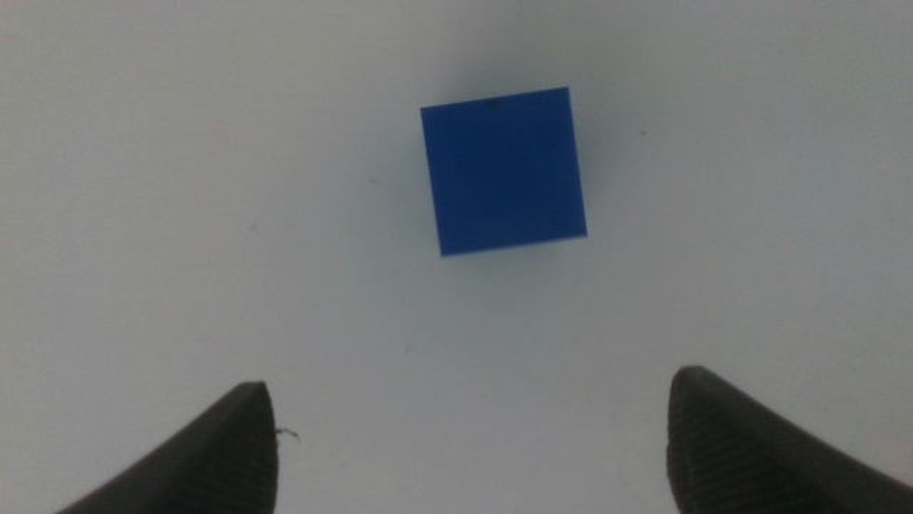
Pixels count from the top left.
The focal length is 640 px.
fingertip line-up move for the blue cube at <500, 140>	Right by 1.0 cm, then up by 2.7 cm
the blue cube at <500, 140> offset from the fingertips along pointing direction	11.6 cm
